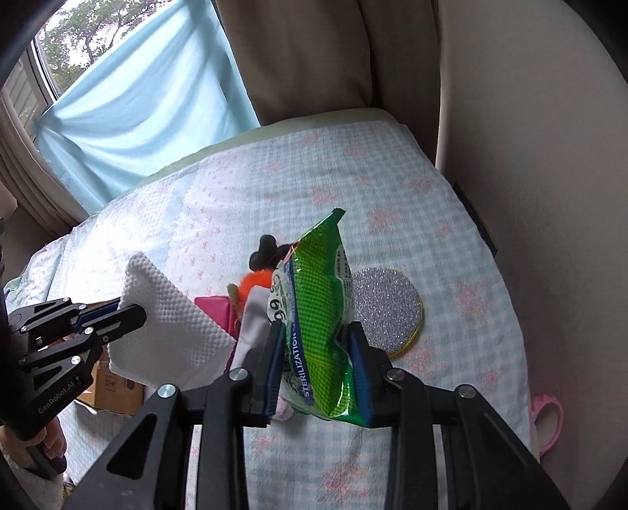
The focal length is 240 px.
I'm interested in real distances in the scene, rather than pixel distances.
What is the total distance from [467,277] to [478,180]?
364 millimetres

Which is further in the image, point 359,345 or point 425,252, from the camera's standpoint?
point 425,252

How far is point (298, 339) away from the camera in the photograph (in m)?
0.097

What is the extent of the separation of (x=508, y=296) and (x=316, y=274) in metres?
0.262

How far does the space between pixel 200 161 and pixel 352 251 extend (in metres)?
0.544

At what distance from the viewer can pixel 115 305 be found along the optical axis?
13.1cm

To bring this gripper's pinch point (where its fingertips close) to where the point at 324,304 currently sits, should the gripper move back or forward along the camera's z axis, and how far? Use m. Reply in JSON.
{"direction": "back", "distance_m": 0.027}

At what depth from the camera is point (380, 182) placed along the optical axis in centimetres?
37.6

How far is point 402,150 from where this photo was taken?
1.331 feet

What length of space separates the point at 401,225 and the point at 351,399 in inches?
11.22

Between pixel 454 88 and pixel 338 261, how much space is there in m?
0.624

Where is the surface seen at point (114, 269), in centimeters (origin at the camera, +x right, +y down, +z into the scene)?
(-51.0, 0.4, 45.8)

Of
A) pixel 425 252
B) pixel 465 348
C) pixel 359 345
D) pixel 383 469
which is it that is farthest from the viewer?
pixel 425 252

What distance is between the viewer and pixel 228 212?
42.6 centimetres

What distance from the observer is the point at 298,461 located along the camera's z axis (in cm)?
19.7

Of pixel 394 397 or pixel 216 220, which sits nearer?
pixel 394 397

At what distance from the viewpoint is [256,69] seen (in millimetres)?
485

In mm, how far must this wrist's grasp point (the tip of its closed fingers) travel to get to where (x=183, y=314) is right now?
94

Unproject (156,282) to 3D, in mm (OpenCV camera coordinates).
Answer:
(-112, 11, 144)

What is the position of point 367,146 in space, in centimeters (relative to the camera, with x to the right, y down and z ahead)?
(10.9, -24.5, 43.7)

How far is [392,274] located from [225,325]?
207 mm

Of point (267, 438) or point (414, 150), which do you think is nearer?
point (267, 438)

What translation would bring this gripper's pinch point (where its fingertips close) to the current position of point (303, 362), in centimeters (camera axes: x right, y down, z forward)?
(-0.5, 0.2, -3.7)

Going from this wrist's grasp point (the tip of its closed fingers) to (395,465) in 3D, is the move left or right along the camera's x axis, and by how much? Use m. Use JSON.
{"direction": "right", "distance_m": 0.019}

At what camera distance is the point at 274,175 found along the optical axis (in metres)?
0.453

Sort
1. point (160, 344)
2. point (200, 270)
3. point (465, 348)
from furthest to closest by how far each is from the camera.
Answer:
point (200, 270), point (465, 348), point (160, 344)

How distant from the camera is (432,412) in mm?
61
